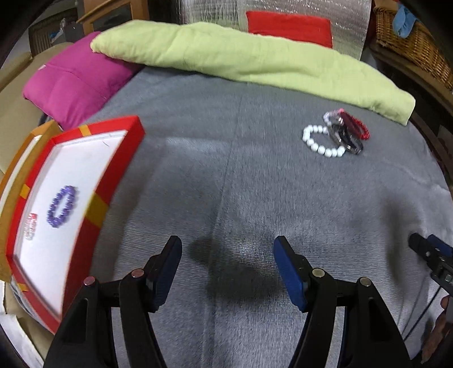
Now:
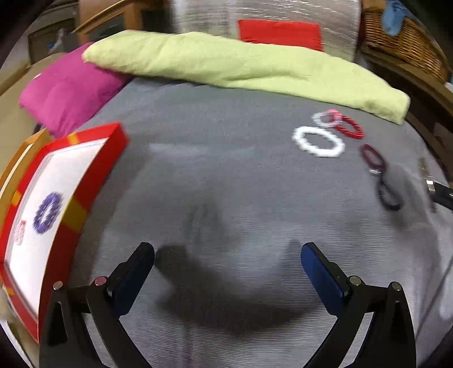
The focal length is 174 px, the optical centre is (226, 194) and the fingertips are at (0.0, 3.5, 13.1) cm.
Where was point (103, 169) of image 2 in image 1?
[122, 163]
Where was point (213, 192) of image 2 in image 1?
[230, 188]
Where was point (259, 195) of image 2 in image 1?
[271, 192]
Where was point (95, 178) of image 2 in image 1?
[115, 171]
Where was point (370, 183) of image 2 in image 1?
[372, 184]
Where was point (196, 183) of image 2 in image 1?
[214, 179]
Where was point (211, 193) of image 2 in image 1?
[228, 188]
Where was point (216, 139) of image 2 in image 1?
[229, 135]
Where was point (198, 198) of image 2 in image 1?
[217, 193]
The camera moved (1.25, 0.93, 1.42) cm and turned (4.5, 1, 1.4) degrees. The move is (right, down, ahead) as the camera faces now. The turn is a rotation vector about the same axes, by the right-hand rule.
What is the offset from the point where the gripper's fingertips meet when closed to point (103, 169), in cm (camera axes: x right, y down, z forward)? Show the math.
In image 1: (122, 163)
Lens distortion: too large to triangulate
Depth by eye ~ 15.5 cm
Right of the camera ~ -13.4 cm
Down from the camera ~ -2.7 cm
From the fingertips = (right, down, depth) - fingertips = (-13.4, -2.7, 15.5) - (0.0, 3.5, 13.1) = (-13.4, -6.2, 2.4) cm
Between the fingers? no
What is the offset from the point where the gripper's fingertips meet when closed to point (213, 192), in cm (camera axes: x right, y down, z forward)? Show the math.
In image 1: (230, 188)
Lens distortion: small
With the camera's turn undone = (230, 188) rotated by (-4.5, -1, -1.4) degrees = (227, 202)
Disparity in x = 227 - 213 = 14 px
Pixels from centre = 227 - 226 = 1 px
Depth = (focal length * move right - pixels from centre * move ahead) / disparity = (174 * 1.25 - 1 * 1.42) / 14 = (217.5 - 1.42) / 14 = 216.08 / 14 = 15.4 cm
Right of the camera = (x - centre x) * depth / focal length = (213 - 226) * 15.4 / 174 = -1.2 cm
Down from the camera = (y - centre y) * depth / focal length = (192 - 194) * 15.4 / 174 = -0.2 cm
From the fingertips = (right, down, depth) - fingertips = (-1.2, -0.2, 15.4) - (0.0, 3.5, 13.1) = (-1.2, -3.7, 2.3) cm
Between the fingers? no
